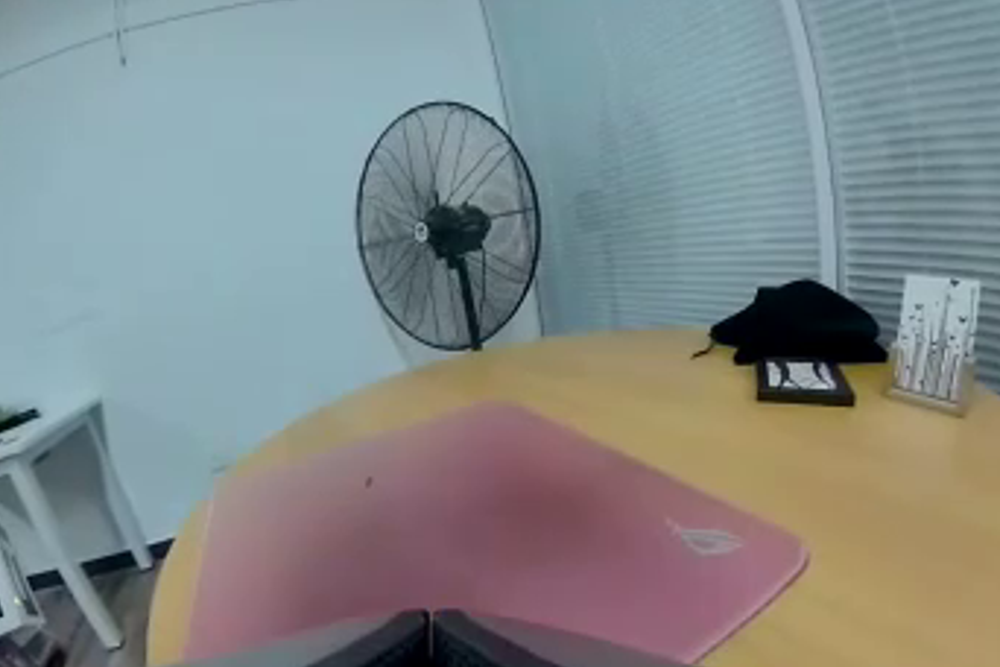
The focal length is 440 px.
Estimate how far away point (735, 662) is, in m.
0.18
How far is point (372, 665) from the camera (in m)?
0.08
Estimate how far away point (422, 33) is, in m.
1.43
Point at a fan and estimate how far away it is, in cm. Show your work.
Position in the image: (442, 194)
Opposite edges: (358, 226), (539, 226)
Span in pixels = 539 − 358 = 181 px
Real span ≈ 55.4 cm
Distance = focal length × real span / span in pixels = 440 × 55.4 / 181 = 134.7 cm
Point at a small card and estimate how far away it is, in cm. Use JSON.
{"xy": [788, 381], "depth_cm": 45.0}
